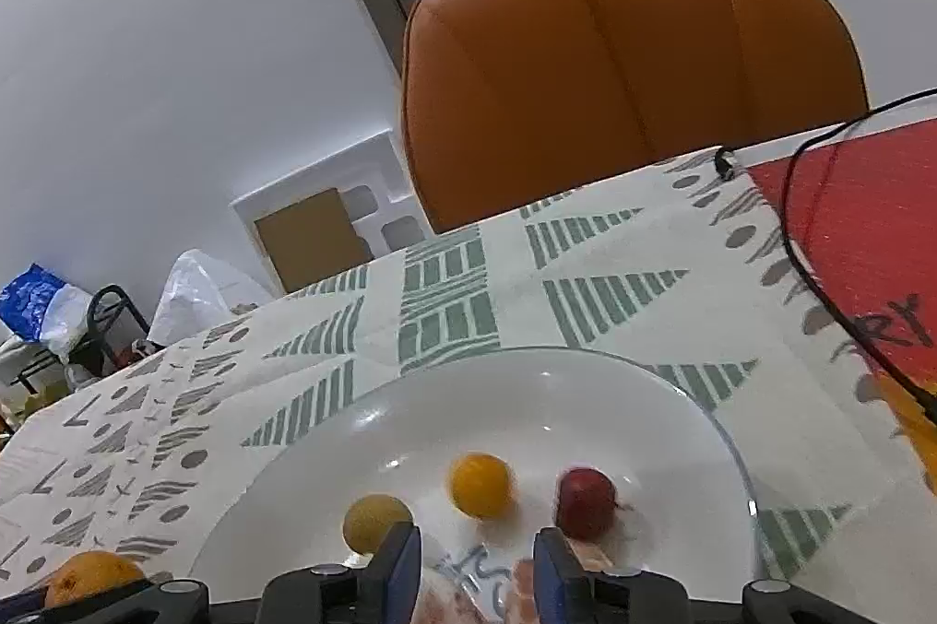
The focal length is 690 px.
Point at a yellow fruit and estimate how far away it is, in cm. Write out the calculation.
Pixel: (480, 483)
Opposite edges: (446, 487), (514, 487)
Size in the image = 514 - 446 = 68 px
True size ≈ 2.5 cm
Distance from the camera = focal length * true size / size in the image = 690 * 2.5 / 68 = 25.4 cm
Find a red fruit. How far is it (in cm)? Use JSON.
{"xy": [584, 501], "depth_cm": 22.1}
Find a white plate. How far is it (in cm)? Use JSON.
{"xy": [306, 487], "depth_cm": 27.9}
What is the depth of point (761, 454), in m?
0.23
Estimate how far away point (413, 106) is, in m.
0.62
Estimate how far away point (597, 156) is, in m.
0.67
